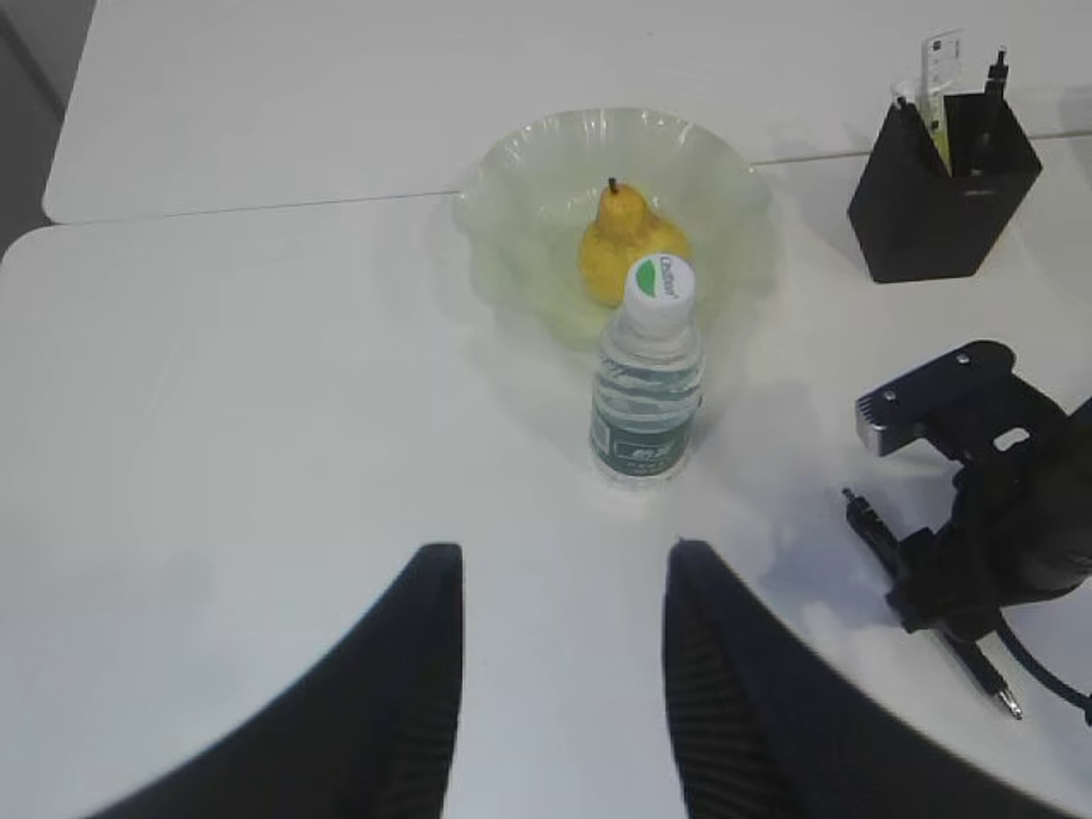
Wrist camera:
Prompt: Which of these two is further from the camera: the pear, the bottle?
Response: It's the pear.

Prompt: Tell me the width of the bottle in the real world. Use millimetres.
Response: It's about 53mm across.

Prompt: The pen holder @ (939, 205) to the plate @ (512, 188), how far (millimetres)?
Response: It comes to 283mm.

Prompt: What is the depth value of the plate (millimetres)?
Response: Roughly 608mm.

